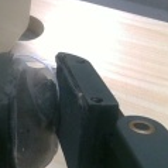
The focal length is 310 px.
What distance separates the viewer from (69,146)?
0.087 meters

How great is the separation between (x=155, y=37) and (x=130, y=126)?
0.925 ft

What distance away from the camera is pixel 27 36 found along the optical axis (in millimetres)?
303

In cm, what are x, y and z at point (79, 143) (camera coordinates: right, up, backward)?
(-0.2, -1.5, -8.1)

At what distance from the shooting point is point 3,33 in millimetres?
224

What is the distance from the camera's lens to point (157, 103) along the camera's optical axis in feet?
0.903

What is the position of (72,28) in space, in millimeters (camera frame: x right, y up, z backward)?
(-12, 58, -328)

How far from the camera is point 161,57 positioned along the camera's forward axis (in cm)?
32.3

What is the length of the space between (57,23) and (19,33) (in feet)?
0.245

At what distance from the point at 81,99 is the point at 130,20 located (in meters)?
0.294

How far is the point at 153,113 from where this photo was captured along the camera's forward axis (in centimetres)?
26.6

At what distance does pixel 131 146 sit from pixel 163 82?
0.234 m

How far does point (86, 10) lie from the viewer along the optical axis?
359 mm

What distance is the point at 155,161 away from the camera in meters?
0.066

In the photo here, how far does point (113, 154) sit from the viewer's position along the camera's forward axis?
0.079 m

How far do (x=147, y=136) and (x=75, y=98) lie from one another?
2.0 centimetres

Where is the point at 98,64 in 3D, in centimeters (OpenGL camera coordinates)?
(1.2, 1.9, -29.5)
